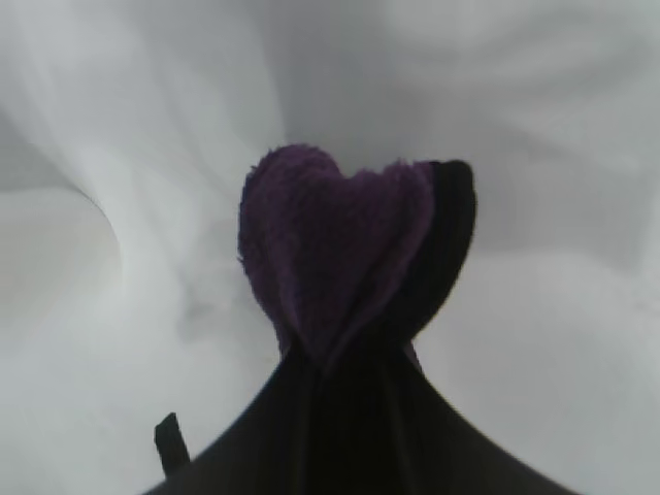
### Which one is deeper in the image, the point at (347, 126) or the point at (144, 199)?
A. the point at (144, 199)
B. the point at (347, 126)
A. the point at (144, 199)

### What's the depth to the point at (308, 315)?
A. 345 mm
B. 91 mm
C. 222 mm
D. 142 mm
B. 91 mm

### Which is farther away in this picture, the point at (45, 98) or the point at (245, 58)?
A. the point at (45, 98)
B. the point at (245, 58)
A. the point at (45, 98)

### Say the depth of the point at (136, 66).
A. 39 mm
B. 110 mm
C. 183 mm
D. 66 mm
C. 183 mm

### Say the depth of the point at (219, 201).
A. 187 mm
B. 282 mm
A. 187 mm

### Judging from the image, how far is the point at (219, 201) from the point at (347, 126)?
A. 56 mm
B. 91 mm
A. 56 mm

